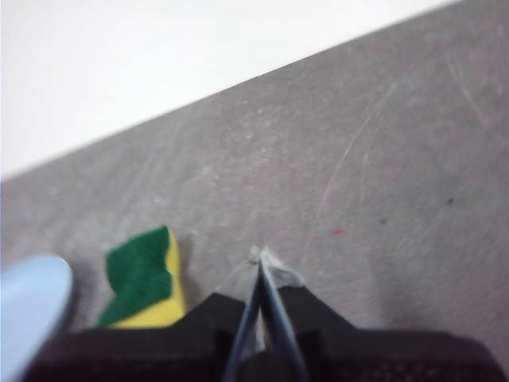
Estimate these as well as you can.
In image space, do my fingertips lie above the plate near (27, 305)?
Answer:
Yes.
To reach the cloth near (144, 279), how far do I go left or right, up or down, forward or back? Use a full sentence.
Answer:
Reaching the cloth near (144, 279) means the fingers travel 9.8 cm left, 10.9 cm down and 14.1 cm forward.
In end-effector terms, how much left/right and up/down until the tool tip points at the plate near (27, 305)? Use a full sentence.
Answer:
For a straight-on approach to the plate near (27, 305), shift the end effector 25.2 cm left and 18.5 cm down.
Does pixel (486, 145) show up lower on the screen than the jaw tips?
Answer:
No.
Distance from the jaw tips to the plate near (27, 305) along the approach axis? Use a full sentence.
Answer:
Looking down the gripper's axis, the fingertips are behind the plate near (27, 305) by 20.2 cm.
